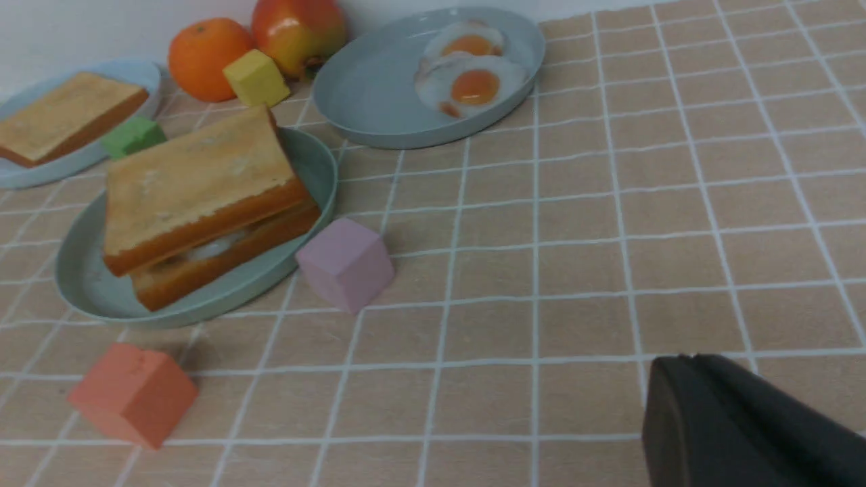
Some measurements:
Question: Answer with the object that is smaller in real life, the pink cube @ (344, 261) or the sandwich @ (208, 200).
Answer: the pink cube

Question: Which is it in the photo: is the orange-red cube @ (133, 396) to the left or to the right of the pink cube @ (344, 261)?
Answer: left

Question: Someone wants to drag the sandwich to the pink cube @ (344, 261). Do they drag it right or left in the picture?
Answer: right

